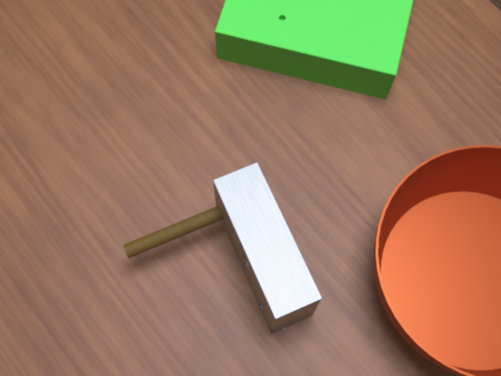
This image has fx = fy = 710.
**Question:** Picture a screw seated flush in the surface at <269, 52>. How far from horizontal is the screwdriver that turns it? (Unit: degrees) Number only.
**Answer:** 0

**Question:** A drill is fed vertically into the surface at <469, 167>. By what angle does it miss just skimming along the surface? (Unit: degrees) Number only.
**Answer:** 12

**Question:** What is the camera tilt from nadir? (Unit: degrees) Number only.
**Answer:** 20

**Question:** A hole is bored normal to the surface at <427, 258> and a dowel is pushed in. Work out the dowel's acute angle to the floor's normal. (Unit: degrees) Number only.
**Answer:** 0

